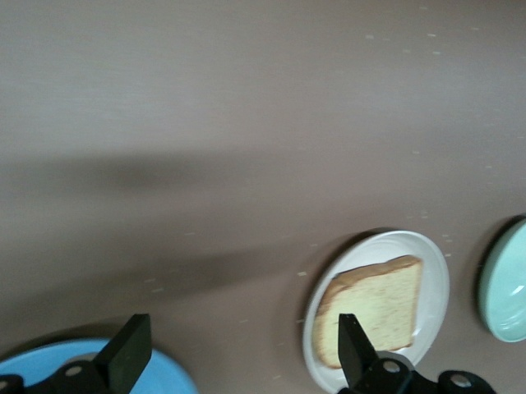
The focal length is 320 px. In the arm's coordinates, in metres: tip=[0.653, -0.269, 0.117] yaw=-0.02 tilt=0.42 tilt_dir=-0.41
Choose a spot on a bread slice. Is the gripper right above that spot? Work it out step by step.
Bread slice: at (379, 293)
Going straight down, the gripper lands at: (198, 241)
Error right in the picture ≈ 0.188 m
Error up in the picture ≈ -0.085 m
Picture right, in the arm's axes = (cos(yaw), sin(yaw)) = (cos(-0.02), sin(-0.02)) = (1.000, -0.020)
Picture up, in the arm's axes = (-sin(yaw), cos(yaw)) = (0.020, 1.000)
Move = error right · picture right + error up · picture up = 0.188 · (1.000, -0.020) + (-0.085) · (0.020, 1.000) = (0.186, -0.089) m
New position = tip + move = (0.653, -0.269) + (0.186, -0.089) = (0.839, -0.358) m
Length of the move = √(0.186² + (-0.089)²) = 0.206 m
Lined up (within 0.02 m)? 0.206 ≥ 0.02, so no
